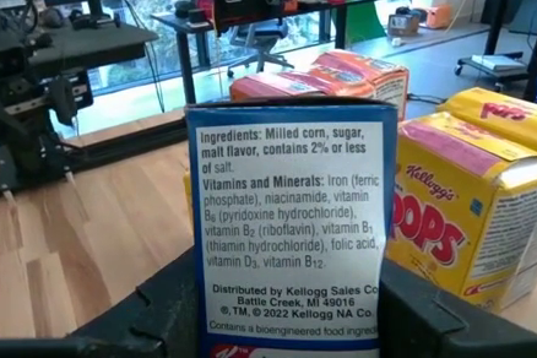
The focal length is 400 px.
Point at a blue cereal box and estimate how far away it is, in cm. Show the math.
Position in the image: (292, 156)
Opposite edges: (195, 253), (384, 250)
Span in pixels = √((384 − 195)² + (253 − 250)²) = 189 px
Physical span ≈ 3.8 cm
Depth = focal length × physical span ÷ span in pixels = 400 × 3.8 ÷ 189 = 8.0 cm
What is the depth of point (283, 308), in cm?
8.0
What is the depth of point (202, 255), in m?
0.082
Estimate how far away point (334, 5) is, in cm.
287.1
